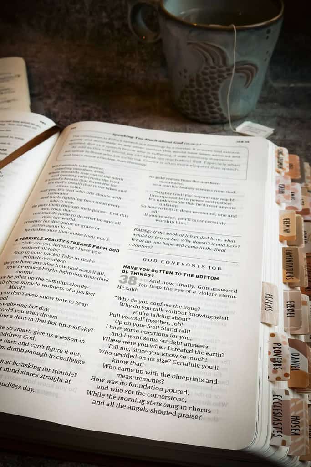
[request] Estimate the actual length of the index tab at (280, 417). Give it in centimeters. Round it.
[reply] about 3cm
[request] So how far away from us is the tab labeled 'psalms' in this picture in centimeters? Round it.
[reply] about 35cm
